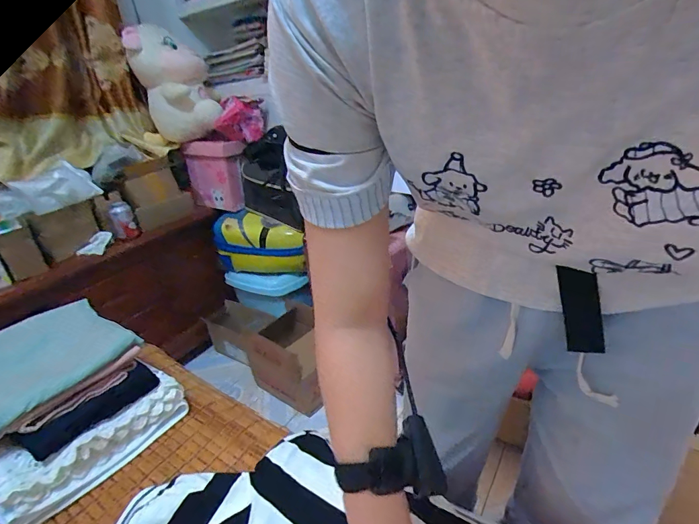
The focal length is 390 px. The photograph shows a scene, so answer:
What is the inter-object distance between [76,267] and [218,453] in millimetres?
875

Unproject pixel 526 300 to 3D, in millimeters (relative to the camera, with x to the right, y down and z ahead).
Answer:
(183, 40, 405)

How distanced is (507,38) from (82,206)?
4.443ft

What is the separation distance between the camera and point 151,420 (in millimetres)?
592

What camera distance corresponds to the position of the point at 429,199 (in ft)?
1.064

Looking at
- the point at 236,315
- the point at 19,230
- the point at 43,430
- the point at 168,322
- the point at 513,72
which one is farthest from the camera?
the point at 236,315

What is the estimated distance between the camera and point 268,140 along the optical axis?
1.403m

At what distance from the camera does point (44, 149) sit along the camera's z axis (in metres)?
1.431

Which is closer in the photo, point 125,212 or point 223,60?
point 125,212

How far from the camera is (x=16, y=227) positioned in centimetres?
104.4

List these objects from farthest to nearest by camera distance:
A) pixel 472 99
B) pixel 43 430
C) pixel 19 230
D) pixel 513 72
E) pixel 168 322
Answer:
1. pixel 168 322
2. pixel 19 230
3. pixel 43 430
4. pixel 472 99
5. pixel 513 72

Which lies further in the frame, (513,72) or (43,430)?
(43,430)

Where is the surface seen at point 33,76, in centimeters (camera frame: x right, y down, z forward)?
(-94.6, -55.7, 117.7)

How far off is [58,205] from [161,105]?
0.478 m

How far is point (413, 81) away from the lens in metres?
0.224

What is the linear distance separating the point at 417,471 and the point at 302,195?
0.891 feet

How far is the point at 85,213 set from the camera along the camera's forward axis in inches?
49.39

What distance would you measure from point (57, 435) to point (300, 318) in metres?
0.850

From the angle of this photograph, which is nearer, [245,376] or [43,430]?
[43,430]

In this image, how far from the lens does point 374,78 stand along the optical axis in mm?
231

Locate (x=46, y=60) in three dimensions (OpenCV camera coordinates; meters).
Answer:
(-0.986, -0.656, 1.279)

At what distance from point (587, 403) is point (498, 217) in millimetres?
260

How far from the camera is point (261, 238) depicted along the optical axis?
141.9 cm
